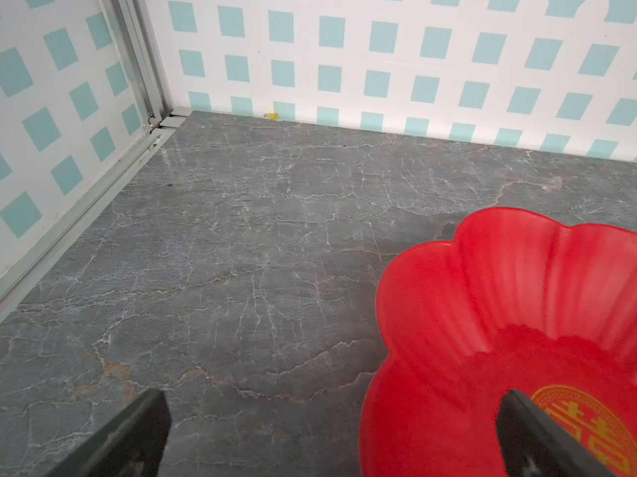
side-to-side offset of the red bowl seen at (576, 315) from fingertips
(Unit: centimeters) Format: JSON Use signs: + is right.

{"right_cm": 17.0}

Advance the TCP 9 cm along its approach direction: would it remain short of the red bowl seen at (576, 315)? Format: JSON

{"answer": true}

